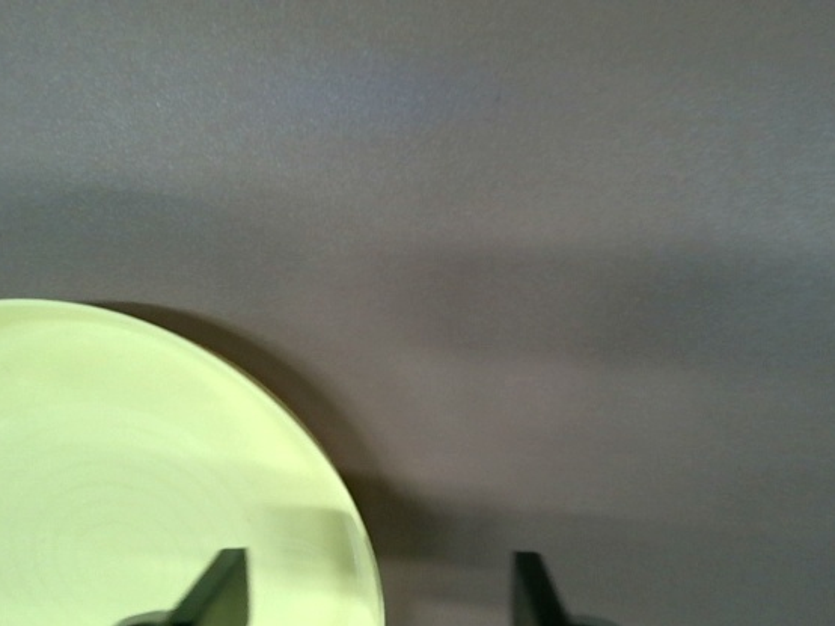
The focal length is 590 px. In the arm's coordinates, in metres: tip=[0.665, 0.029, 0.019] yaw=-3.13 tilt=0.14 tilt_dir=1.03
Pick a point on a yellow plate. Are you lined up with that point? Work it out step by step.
Yellow plate: at (119, 498)
Going straight down, the gripper lands at: (393, 540)
Offset right in the image ≈ -0.086 m
Offset up in the image ≈ 0.013 m
Image right, in the arm's axes = (cos(yaw), sin(yaw)) = (cos(-3.13), sin(-3.13)) = (-1.000, -0.012)
Image up, in the arm's axes = (-sin(yaw), cos(yaw)) = (0.012, -1.000)
Move = offset right × image right + offset up × image up = -0.086 × (-1.000, -0.012) + 0.013 × (0.012, -1.000) = (0.086, -0.012) m
Target = tip + move = (0.665, 0.029) + (0.086, -0.012) = (0.751, 0.017) m
Distance to move = √(0.086² + (-0.012)²) = 0.087 m
Lined up (within 0.02 m)? 0.087 ≥ 0.02, so no
